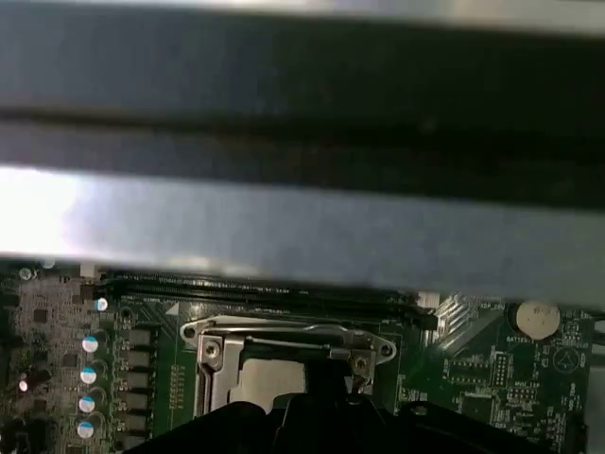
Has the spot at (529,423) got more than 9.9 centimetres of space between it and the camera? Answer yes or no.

yes

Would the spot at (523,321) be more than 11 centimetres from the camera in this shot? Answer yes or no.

yes

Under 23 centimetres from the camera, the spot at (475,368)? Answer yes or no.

yes

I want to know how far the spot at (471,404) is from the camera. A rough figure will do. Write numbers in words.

eighteen centimetres

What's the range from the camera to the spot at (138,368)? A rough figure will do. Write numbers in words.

eighteen centimetres

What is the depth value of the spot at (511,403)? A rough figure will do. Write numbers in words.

eighteen centimetres

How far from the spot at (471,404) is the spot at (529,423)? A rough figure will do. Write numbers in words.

three centimetres

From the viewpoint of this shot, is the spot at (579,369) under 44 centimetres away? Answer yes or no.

yes

